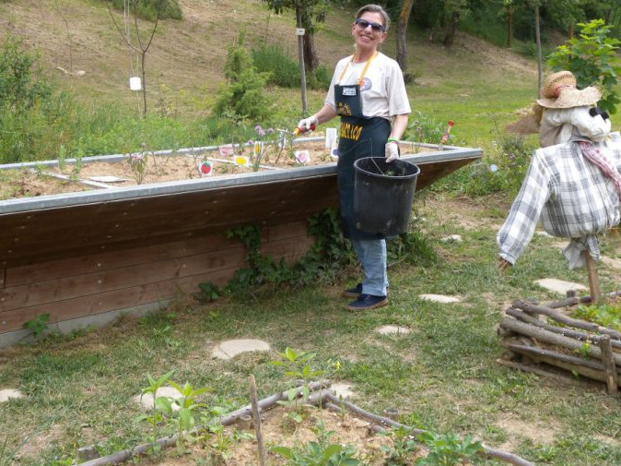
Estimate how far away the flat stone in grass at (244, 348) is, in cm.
438.7
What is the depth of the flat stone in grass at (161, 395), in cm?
373.8
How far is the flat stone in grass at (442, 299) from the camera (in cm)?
538.3
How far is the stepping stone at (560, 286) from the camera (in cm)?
567.6
